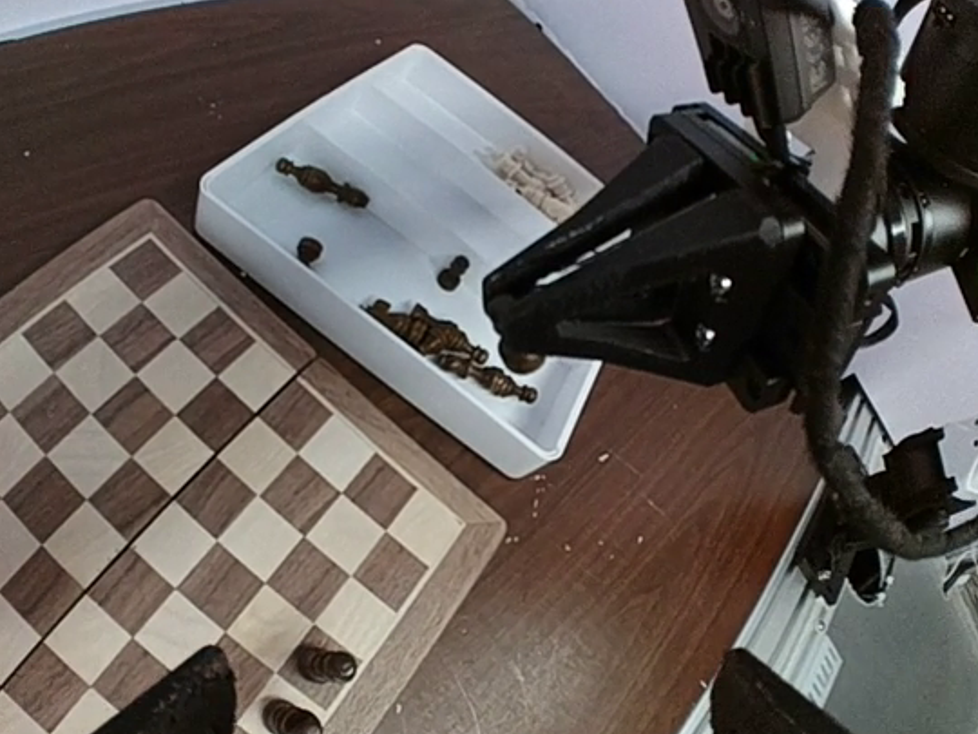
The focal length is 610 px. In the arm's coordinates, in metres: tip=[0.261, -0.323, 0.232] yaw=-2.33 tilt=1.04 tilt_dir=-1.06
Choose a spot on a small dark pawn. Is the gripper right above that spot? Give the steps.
Small dark pawn: pixel (285, 718)
Spot straight below the gripper: (283, 689)
Gap right in the picture ≈ -0.006 m
Gap up in the picture ≈ -0.013 m
Picture right, in the arm's axes = (cos(yaw), sin(yaw)) = (cos(-2.33), sin(-2.33)) = (-0.688, -0.725)
Picture up, in the arm's axes = (-sin(yaw), cos(yaw)) = (0.725, -0.688)
Move = gap right × picture right + gap up × picture up = -0.006 × (-0.688, -0.725) + (-0.013) × (0.725, -0.688) = (-0.005, 0.013) m
New position = tip + move = (0.261, -0.323) + (-0.005, 0.013) = (0.256, -0.310) m
Length of the move = √((-0.005)² + 0.013²) = 0.014 m
Lined up (within 0.02 m)? 0.014 < 0.02, so yes
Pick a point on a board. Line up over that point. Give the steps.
Board: pixel (124, 473)
Spot straight below the gripper: (283, 689)
Gap right in the picture ≈ -0.089 m
Gap up in the picture ≈ 0.087 m
Picture right, in the arm's axes = (cos(yaw), sin(yaw)) = (cos(-2.33), sin(-2.33)) = (-0.688, -0.725)
Picture up, in the arm's axes = (-sin(yaw), cos(yaw)) = (0.725, -0.688)
Move = gap right × picture right + gap up × picture up = -0.089 × (-0.688, -0.725) + 0.087 × (0.725, -0.688) = (0.124, 0.005) m
New position = tip + move = (0.261, -0.323) + (0.124, 0.005) = (0.385, -0.318) m
Length of the move = √(0.124² + 0.005²) = 0.124 m
Lined up before moving (within 0.02 m)? 0.124 ≥ 0.02, so no
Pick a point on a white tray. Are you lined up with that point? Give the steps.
White tray: pixel (406, 129)
Spot straight below the gripper: (283, 689)
Gap right in the picture ≈ 0.032 m
Gap up in the picture ≈ 0.393 m
Picture right, in the arm's axes = (cos(yaw), sin(yaw)) = (cos(-2.33), sin(-2.33)) = (-0.688, -0.725)
Picture up, in the arm's axes = (-sin(yaw), cos(yaw)) = (0.725, -0.688)
Move = gap right × picture right + gap up × picture up = 0.032 × (-0.688, -0.725) + 0.393 × (0.725, -0.688) = (0.263, -0.294) m
New position = tip + move = (0.261, -0.323) + (0.263, -0.294) = (0.524, -0.617) m
Length of the move = √(0.263² + (-0.294)²) = 0.394 m
Lined up (within 0.02 m)? 0.394 ≥ 0.02, so no
